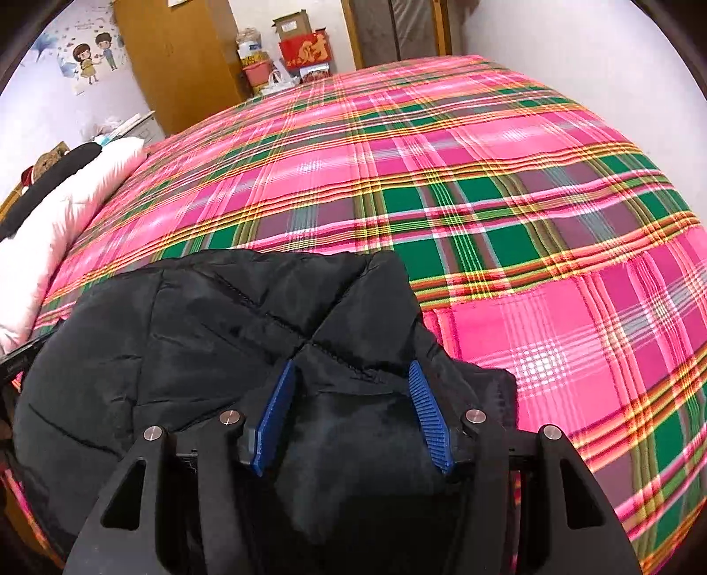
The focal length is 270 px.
How far from the camera would you say the point at (366, 231) is? Answer in a sentence.
Answer: Along the camera's viewing axis, the point at (366, 231) is 0.224 m out.
Which one is deeper in the image, the point at (347, 82) or the point at (445, 423)? Answer in a sentence.
Answer: Between the point at (445, 423) and the point at (347, 82), the object deeper in the scene is the point at (347, 82).
Out of the point at (467, 270) and the point at (170, 224), which one is the farther away? Answer in a sentence.
Answer: Between the point at (467, 270) and the point at (170, 224), the more distant from the lens is the point at (170, 224).
